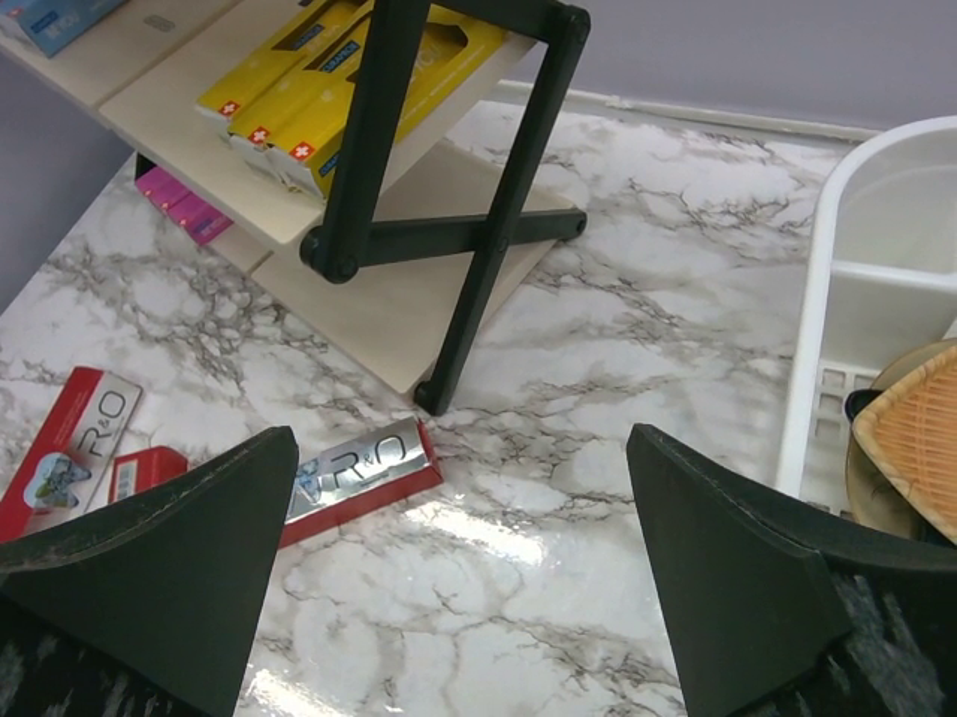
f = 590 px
Operator: Is the box at x=386, y=466 sitting left or right of the fingertips?
Robot: left
Operator: remaining fingertip advance to the box at x=386, y=466, in mm? Just the number.
Robot: 151
